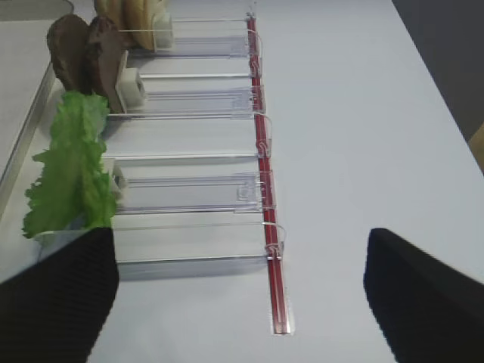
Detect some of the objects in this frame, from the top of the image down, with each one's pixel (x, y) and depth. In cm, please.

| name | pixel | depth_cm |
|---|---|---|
| tan bread bun | [138, 14] | 39.8 |
| clear plastic dispenser rack | [193, 156] | 35.9 |
| green lettuce leaf | [72, 183] | 26.2 |

